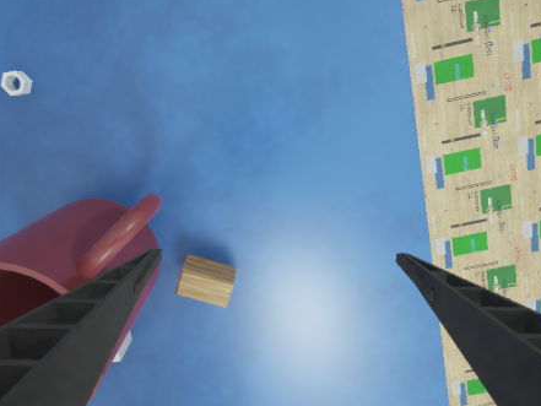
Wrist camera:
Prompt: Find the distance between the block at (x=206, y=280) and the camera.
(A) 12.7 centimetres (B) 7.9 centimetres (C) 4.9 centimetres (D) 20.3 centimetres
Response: D

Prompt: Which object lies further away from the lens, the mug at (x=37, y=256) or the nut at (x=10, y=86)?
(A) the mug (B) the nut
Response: B

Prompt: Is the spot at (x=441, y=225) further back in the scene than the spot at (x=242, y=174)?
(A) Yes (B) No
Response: A

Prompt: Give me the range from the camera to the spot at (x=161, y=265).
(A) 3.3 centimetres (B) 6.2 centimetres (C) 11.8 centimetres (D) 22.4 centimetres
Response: D

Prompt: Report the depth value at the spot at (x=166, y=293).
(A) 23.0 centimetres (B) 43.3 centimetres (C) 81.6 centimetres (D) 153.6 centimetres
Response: A

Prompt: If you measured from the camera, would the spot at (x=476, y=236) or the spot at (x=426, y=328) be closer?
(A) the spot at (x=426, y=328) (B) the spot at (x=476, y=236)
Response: A

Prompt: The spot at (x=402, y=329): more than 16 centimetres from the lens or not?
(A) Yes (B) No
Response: A

